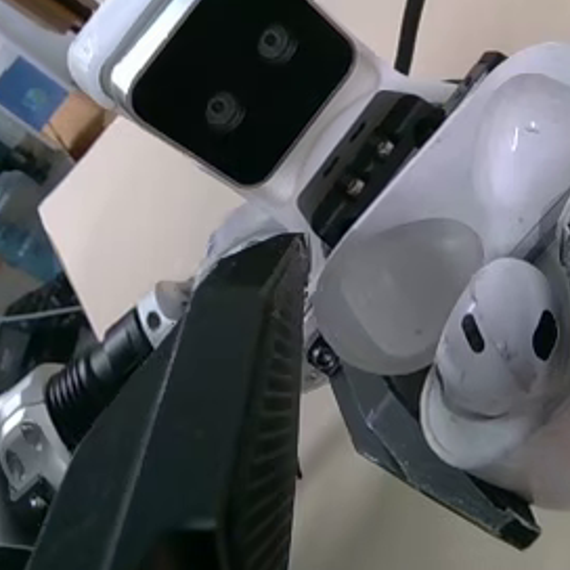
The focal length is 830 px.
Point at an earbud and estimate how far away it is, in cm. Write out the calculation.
Position in the image: (499, 338)
Endpoints: (476, 414), (526, 263)
Apparent size = √((526 - 476)² + (414 - 263)²) = 159 px
True size ≈ 2.1 cm
Depth = focal length × true size / apparent size = 830 × 2.1 / 159 = 11.0 cm
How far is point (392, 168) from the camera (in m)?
0.178
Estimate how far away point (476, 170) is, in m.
0.129
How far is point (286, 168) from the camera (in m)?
0.185
